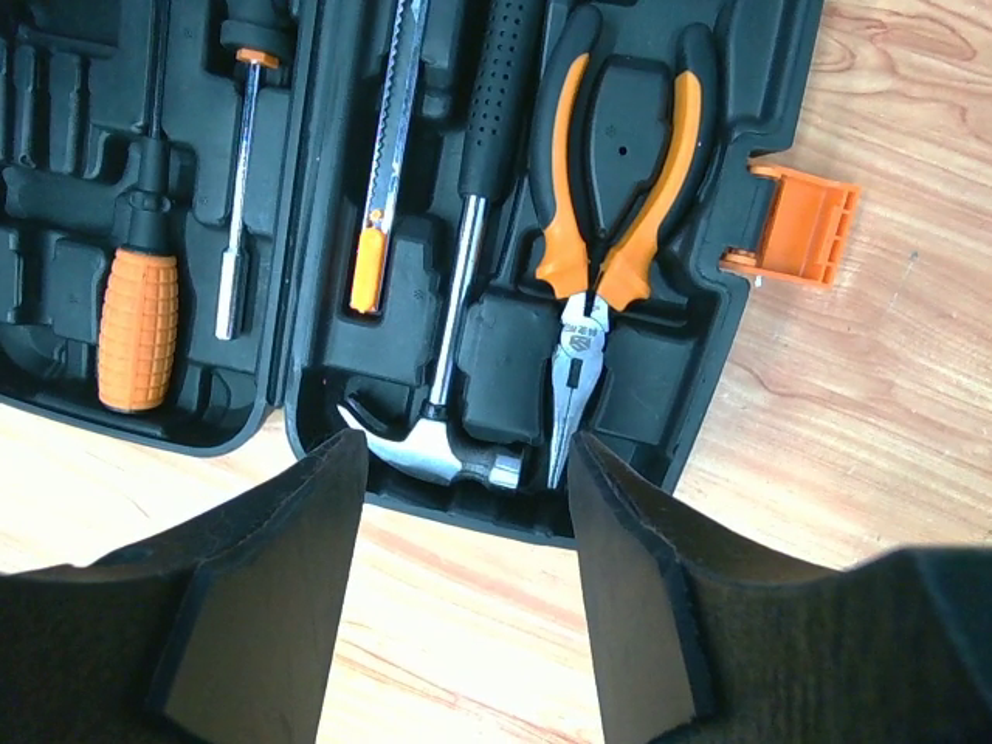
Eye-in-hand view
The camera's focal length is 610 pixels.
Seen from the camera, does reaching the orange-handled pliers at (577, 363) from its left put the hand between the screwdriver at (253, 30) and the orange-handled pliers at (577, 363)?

yes

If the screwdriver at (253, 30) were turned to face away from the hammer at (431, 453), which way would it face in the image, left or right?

left

